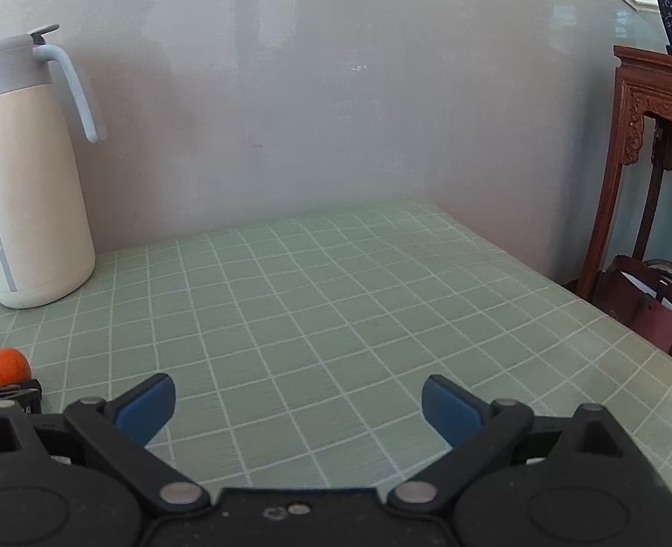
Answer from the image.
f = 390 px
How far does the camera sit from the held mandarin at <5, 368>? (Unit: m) About 0.192 m.
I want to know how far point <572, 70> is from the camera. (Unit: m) About 0.662 m.
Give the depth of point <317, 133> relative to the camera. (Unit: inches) About 19.9 in.
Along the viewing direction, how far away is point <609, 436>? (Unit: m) About 0.069 m.
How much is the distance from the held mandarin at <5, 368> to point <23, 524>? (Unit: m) About 0.237 m.
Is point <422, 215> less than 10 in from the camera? Nope.
